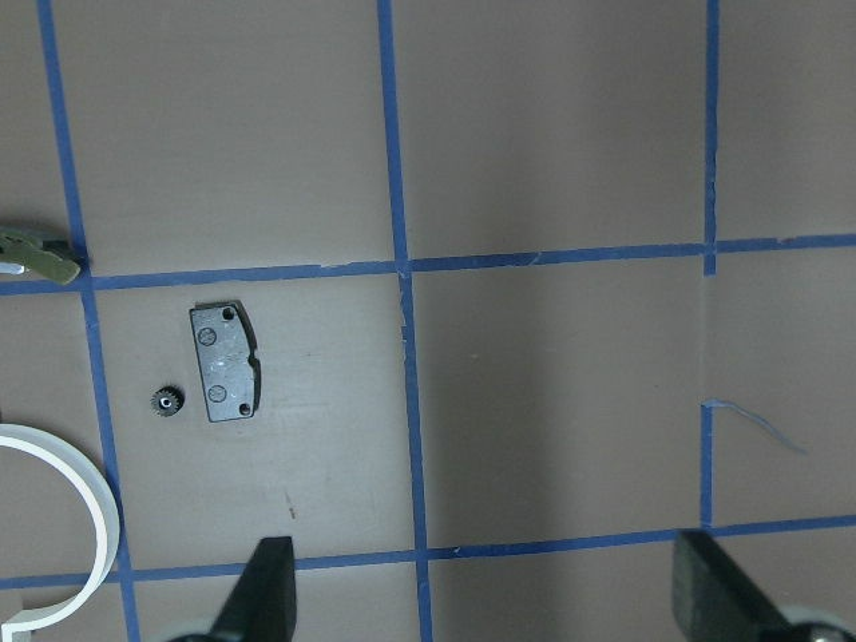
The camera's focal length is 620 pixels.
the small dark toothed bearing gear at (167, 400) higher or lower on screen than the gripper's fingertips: higher
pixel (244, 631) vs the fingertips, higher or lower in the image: lower
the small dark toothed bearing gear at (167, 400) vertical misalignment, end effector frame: down by 3.7 centimetres
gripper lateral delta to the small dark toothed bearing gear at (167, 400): left by 21.7 centimetres
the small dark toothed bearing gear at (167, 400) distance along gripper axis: 31.3 centimetres
